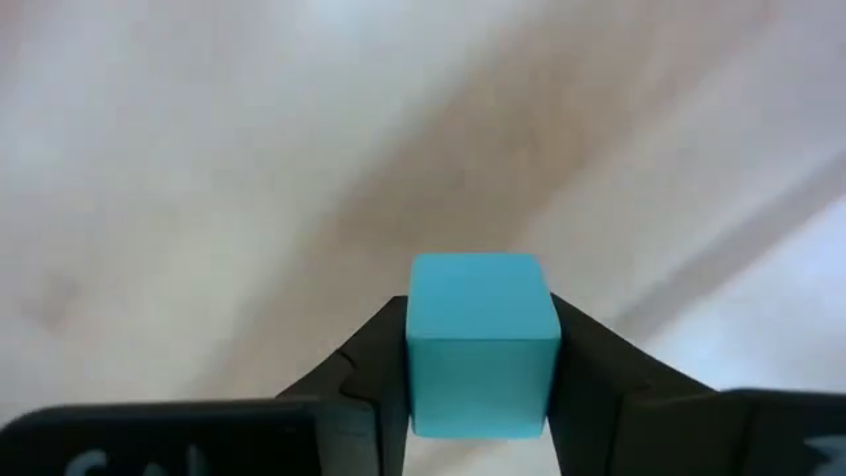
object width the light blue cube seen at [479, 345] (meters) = 0.029
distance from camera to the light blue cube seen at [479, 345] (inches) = 3.1
